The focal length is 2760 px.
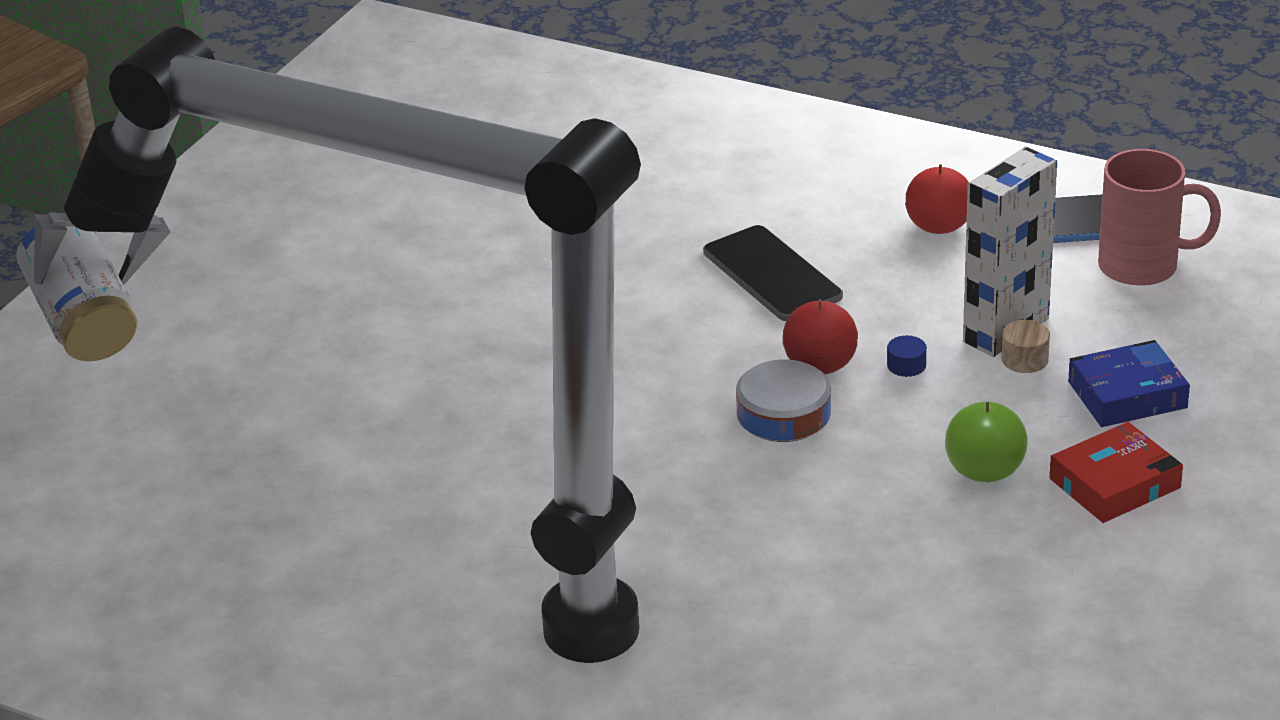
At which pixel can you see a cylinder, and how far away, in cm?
(1025, 346), 251.6 cm

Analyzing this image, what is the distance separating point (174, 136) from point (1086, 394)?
6.393 feet

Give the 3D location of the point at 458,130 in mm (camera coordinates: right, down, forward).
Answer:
(-134, -169, 2038)

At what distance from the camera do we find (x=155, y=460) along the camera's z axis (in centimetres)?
248.4

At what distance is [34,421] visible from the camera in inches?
99.97

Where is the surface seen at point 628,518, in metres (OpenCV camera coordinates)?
(-0.009, 0.126, 2.204)

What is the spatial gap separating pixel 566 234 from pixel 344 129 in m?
0.210

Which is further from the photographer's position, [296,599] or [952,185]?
[952,185]

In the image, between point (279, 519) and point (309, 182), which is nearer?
point (279, 519)

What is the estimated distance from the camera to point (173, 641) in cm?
228.6

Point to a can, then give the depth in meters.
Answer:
(783,400), 2.458 meters

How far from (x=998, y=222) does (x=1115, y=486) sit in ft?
0.887

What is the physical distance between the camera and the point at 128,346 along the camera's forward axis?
2629 millimetres

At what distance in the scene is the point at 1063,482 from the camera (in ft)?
7.837

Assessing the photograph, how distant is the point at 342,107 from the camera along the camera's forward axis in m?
2.098

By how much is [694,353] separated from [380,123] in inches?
23.16

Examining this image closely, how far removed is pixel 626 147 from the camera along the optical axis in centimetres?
199.4

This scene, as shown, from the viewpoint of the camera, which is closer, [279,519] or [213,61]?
[213,61]

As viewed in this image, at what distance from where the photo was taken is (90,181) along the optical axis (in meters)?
2.256
